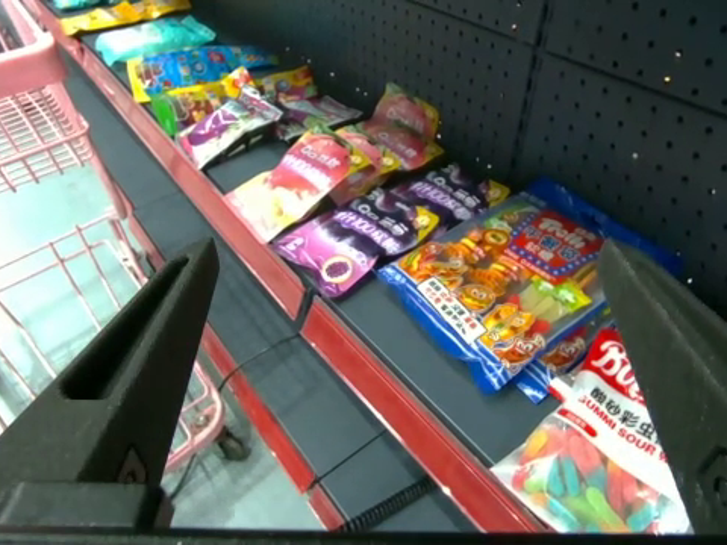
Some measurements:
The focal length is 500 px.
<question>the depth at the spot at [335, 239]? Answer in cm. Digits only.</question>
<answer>53.7</answer>
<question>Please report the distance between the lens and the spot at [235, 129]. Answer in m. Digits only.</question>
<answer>0.698</answer>
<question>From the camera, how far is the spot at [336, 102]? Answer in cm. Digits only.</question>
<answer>85.9</answer>
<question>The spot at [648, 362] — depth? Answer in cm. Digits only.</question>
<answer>10.4</answer>
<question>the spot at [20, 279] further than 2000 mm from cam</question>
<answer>No</answer>
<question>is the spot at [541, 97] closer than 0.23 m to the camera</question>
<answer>No</answer>
